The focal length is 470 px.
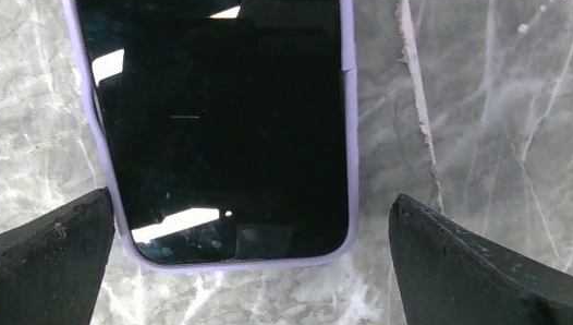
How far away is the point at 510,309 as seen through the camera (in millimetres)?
77

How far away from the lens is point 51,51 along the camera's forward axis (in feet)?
0.450

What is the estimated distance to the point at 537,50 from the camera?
0.438 feet

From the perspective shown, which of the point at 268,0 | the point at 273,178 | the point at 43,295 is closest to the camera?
the point at 43,295

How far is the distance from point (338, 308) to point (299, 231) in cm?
4.1

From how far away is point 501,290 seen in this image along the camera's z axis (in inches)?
3.13

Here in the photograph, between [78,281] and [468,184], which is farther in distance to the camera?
[468,184]

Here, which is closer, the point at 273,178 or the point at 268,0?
the point at 268,0

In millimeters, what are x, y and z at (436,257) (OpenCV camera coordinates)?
(34, 22, 109)

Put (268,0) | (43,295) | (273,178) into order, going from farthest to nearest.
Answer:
(273,178) → (268,0) → (43,295)

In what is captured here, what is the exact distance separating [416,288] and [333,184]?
38mm

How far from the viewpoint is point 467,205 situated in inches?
6.06

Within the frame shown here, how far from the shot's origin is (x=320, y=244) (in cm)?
15.2

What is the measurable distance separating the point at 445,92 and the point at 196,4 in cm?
7.5

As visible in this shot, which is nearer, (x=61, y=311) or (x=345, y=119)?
(x=61, y=311)

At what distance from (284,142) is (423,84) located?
0.044 meters

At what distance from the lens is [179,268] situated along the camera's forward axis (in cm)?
15.6

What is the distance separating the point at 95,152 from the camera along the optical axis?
15.0 centimetres

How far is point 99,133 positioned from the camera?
0.452ft

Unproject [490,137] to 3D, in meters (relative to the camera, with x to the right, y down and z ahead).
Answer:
(0.062, -0.008, 0.145)

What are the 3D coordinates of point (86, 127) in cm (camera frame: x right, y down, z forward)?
(-6.4, -1.1, 14.7)

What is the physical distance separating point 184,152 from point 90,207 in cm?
3.0

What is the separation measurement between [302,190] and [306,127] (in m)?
0.020
